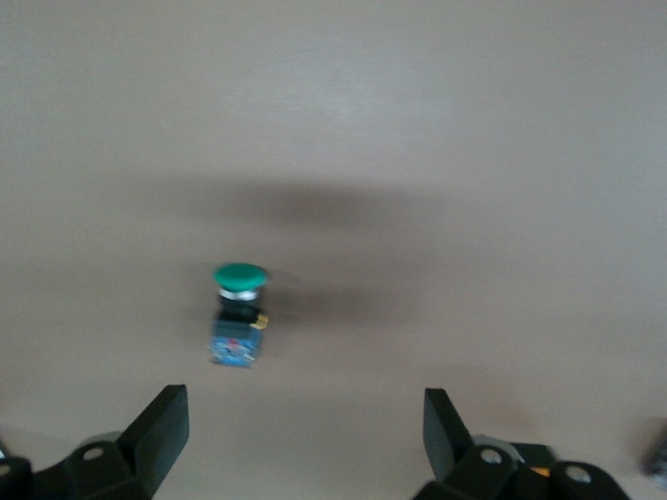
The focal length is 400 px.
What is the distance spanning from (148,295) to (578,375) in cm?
38.5

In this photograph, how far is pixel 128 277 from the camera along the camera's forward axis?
331 millimetres

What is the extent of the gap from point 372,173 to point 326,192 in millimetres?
38

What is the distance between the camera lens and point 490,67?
0.293m

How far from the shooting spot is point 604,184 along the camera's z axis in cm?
31.6

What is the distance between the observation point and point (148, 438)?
0.118 meters

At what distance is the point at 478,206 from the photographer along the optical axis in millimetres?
320

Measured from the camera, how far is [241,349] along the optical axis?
32.1 cm

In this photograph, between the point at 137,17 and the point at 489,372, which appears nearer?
the point at 137,17

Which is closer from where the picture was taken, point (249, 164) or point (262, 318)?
point (249, 164)

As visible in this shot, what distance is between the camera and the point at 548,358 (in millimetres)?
356

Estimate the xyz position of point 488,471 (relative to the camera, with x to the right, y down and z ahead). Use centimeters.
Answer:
(3.8, 5.4, 9.9)

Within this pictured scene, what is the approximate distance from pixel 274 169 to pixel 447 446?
0.242 metres

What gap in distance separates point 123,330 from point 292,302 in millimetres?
148

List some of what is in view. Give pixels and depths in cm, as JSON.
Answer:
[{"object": "button", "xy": [241, 278], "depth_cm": 31.0}]

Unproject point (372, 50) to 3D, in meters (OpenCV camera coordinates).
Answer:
(0.026, -0.145, 0.289)

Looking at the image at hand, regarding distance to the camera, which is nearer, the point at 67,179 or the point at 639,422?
the point at 67,179

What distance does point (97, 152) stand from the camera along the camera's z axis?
30.5cm
